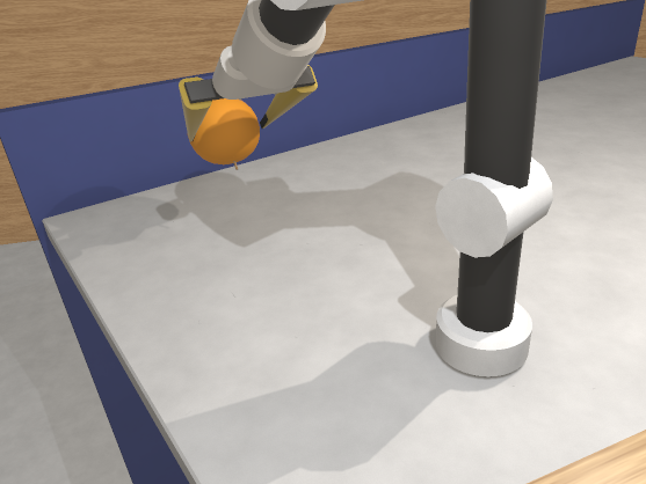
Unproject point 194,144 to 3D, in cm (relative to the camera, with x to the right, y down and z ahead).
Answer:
(-13.9, -10.6, 60.7)

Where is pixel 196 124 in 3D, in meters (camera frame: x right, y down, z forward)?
(-0.121, -0.113, 0.535)

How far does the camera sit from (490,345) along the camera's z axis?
0.404m

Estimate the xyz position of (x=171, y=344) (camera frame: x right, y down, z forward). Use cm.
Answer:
(-13.3, 9.1, 49.1)

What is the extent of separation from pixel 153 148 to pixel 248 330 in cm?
39.1

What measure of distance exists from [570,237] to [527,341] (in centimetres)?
23.5

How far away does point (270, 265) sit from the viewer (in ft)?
1.949

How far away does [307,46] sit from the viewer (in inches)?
15.96

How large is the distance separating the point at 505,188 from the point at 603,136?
2.126 ft

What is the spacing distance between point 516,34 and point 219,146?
14.27 inches

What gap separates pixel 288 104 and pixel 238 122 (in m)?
0.066

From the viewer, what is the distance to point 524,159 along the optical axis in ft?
1.147

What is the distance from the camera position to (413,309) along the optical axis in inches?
19.89

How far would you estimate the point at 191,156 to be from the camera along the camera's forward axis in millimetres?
818

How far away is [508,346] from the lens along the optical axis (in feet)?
1.323

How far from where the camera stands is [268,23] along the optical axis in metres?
0.390

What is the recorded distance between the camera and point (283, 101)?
0.557m
